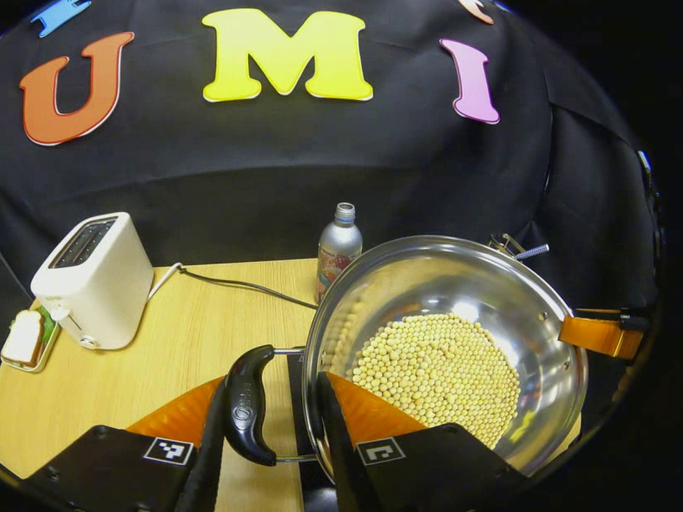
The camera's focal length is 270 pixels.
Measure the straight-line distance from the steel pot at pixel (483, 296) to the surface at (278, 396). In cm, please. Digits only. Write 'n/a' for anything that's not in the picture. 27.0
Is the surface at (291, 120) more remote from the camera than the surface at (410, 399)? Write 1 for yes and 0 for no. 1
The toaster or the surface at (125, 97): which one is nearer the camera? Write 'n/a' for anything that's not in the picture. toaster
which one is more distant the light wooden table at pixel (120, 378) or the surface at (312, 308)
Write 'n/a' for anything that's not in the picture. surface at (312, 308)
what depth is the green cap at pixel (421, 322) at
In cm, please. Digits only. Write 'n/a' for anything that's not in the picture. n/a
